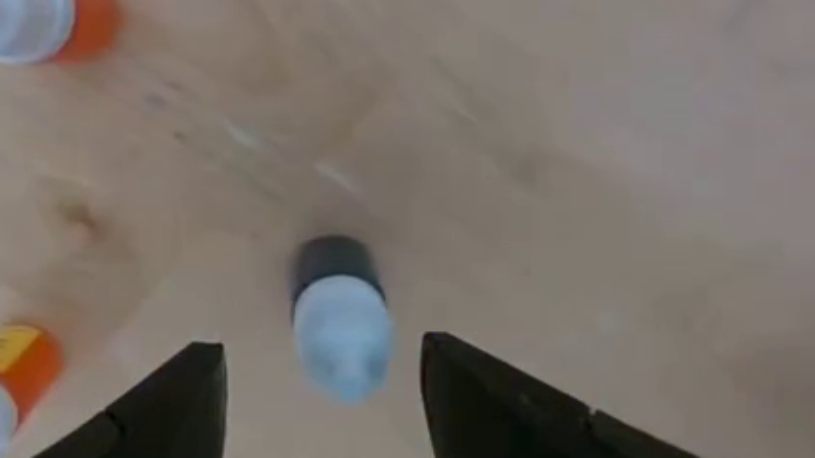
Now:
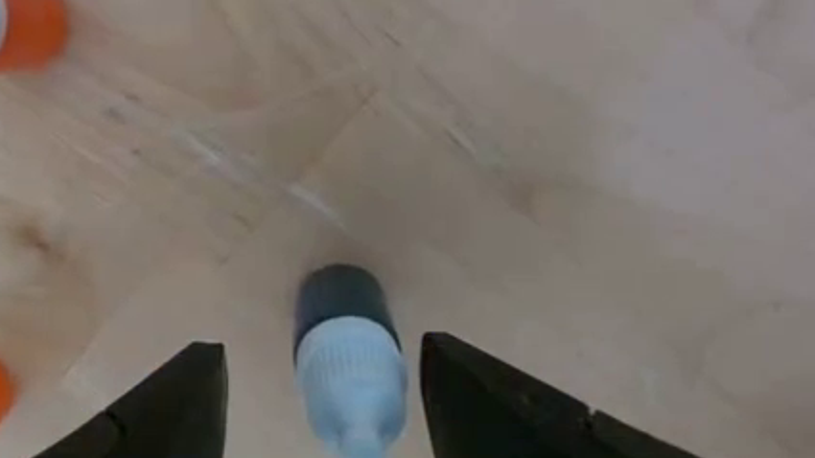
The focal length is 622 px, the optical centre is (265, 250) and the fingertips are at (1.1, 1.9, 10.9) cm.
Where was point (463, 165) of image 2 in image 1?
[469, 143]
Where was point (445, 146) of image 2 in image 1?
[453, 126]
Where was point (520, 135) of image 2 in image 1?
[520, 114]
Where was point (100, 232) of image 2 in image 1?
[143, 210]
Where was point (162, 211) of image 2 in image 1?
[199, 189]
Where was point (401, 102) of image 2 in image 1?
[414, 86]
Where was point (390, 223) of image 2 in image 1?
[403, 197]
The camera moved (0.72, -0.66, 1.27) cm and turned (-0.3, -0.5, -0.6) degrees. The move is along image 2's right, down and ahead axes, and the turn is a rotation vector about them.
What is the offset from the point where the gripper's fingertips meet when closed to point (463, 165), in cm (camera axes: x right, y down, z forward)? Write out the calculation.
Match in image 1: (469, 143)
Lens distortion: small, but there's too little parallax to triangulate reliably
Depth by eye: about 11.5 cm
Right of the camera = (x - centre x) * depth / focal length = (463 - 265) * 11.5 / 622 = 3.7 cm
Down from the camera = (y - centre y) * depth / focal length = (165 - 250) * 11.5 / 622 = -1.6 cm
Offset = (right, down, depth) - fingertips = (3.7, -1.6, 11.5) - (1.1, 1.9, 10.9) = (2.6, -3.5, 0.6) cm
Between the fingers? no
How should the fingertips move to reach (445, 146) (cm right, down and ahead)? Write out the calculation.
Match in image 1: (453, 126)
Lens distortion: small
Corrected for the turn = (453, 126) rotated by (0.3, 0.5, 0.6) degrees = (460, 124)
Disparity in y = 124 - 146 = -22 px
Pixels from centre = 124 - 250 = -126 px
Depth = (focal length * move down - pixels from centre * move ahead) / disparity = (622 * (-0.66) - (-126) * 1.27) / (-22) = (-410.52 - (-160.02)) / (-22) = -250.5 / (-22) = 11.4 cm
Right of the camera = (x - centre x) * depth / focal length = (445 - 265) * 11.4 / 622 = 3.3 cm
Down from the camera = (y - centre y) * depth / focal length = (146 - 250) * 11.4 / 622 = -1.9 cm
Offset = (right, down, depth) - fingertips = (3.3, -1.9, 11.4) - (1.1, 1.9, 10.9) = (2.2, -3.8, 0.5) cm
Between the fingers? no
